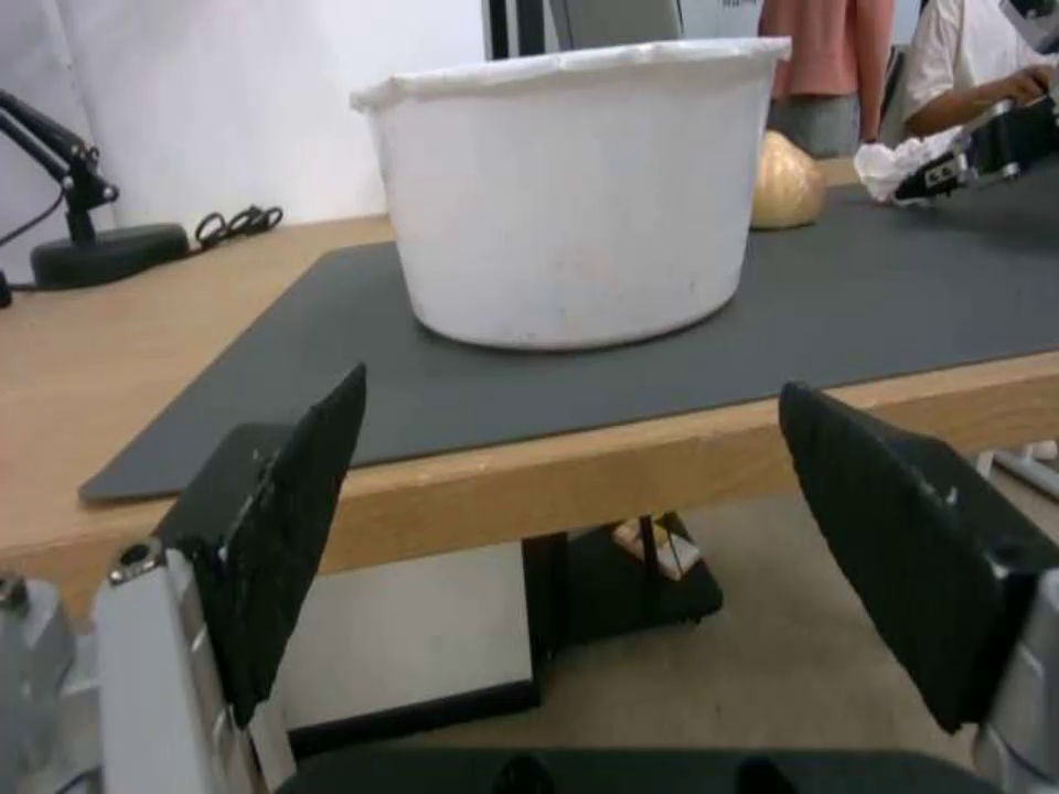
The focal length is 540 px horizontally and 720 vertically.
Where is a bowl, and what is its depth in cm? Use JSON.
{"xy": [574, 188], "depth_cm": 21.4}
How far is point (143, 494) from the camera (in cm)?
18.2
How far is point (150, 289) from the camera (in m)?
0.476
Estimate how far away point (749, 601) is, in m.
1.241
